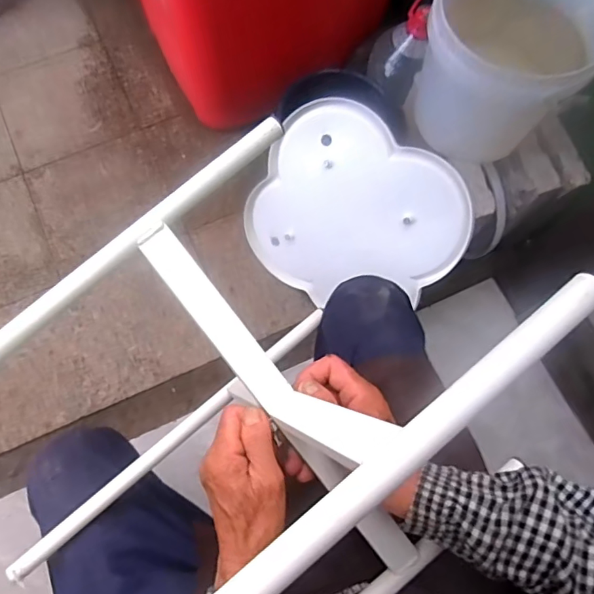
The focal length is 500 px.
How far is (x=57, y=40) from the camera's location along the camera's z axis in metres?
1.23

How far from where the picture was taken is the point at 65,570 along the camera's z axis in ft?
1.68

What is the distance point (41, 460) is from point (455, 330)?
850 mm

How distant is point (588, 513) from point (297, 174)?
0.71 meters

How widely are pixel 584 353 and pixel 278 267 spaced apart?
2.014 ft

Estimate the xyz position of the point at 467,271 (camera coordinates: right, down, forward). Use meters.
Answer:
(0.370, -0.054, 1.121)

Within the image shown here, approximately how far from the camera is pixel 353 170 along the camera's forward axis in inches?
35.59

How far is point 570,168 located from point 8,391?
1150 mm

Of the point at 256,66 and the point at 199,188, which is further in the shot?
the point at 256,66

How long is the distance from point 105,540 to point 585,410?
0.94 m

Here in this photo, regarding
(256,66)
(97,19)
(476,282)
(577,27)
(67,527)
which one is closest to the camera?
(67,527)

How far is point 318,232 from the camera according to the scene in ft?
3.26

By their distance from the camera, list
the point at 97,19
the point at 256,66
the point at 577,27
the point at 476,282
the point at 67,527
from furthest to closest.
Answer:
the point at 97,19 → the point at 476,282 → the point at 256,66 → the point at 577,27 → the point at 67,527

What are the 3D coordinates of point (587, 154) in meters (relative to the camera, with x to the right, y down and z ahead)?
(0.529, -0.259, 0.962)

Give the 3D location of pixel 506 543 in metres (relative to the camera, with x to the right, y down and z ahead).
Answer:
(0.155, 0.184, 0.375)

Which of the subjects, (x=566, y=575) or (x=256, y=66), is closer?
(x=566, y=575)

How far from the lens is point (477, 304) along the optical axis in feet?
3.67

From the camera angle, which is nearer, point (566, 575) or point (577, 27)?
point (566, 575)

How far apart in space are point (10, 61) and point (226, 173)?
3.616ft

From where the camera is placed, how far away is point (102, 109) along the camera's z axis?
3.911 feet

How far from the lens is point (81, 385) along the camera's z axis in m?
1.02

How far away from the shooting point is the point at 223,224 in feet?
3.73

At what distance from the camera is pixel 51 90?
1.19 meters
